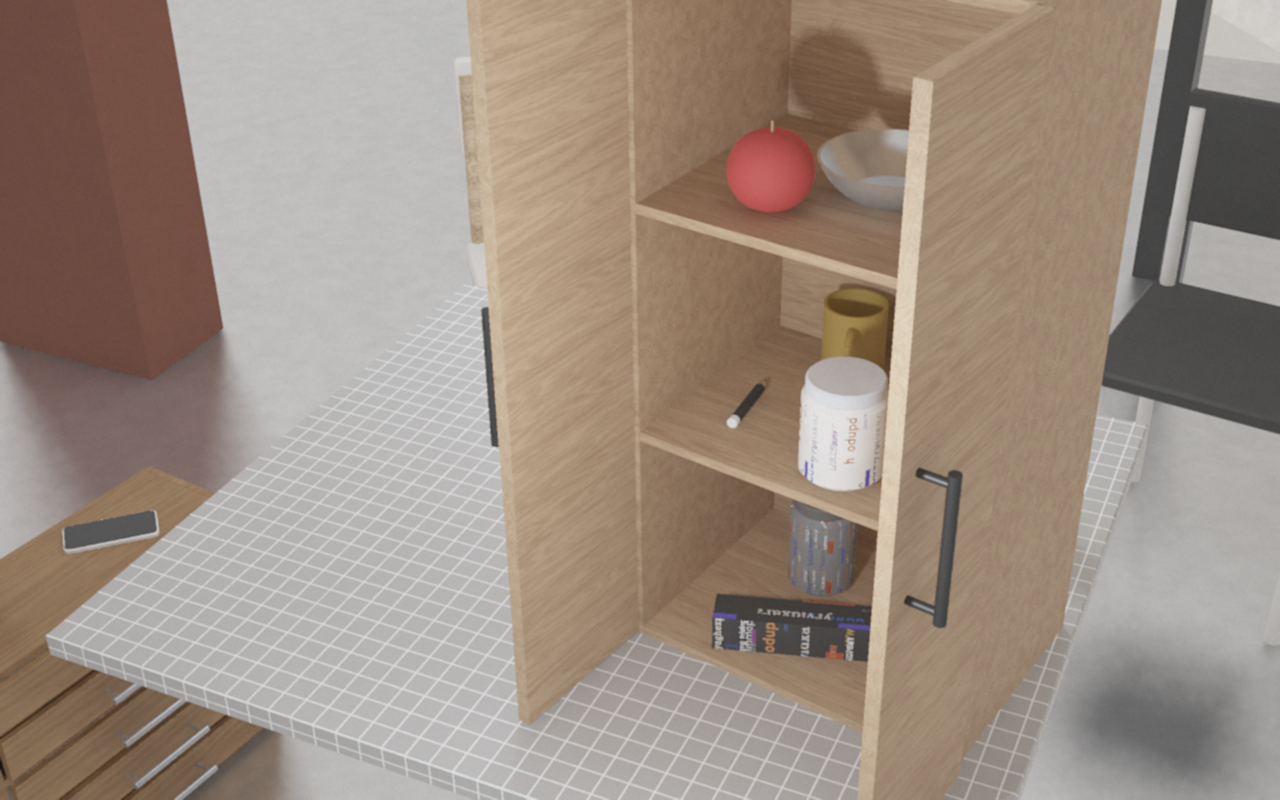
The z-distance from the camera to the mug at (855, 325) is 5.2 feet.
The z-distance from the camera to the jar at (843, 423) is 4.7 feet.
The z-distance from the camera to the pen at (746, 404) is 5.2 feet.
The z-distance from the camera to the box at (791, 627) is 5.4 feet.
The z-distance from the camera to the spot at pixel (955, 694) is 4.7 feet.
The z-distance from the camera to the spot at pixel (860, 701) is 5.2 feet.
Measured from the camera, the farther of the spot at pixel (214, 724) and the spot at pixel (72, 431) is the spot at pixel (72, 431).
